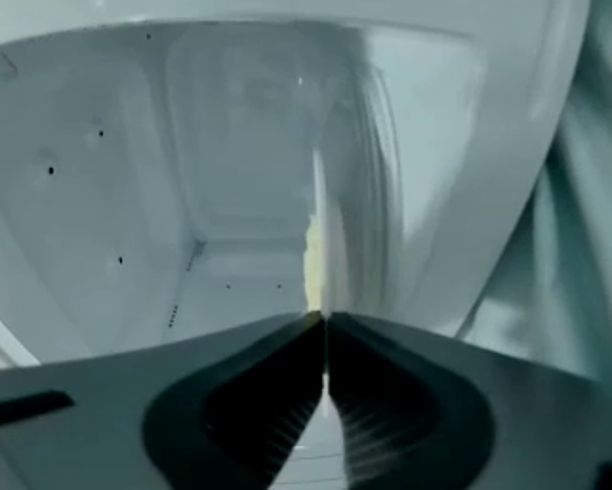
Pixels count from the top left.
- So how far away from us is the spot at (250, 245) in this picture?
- 39.3 cm
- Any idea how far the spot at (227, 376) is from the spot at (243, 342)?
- 1.9 cm
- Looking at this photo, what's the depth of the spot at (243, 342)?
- 8.9 cm
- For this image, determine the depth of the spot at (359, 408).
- 10.1 cm
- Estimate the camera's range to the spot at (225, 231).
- 38.7 cm
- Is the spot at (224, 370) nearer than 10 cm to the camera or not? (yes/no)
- Yes
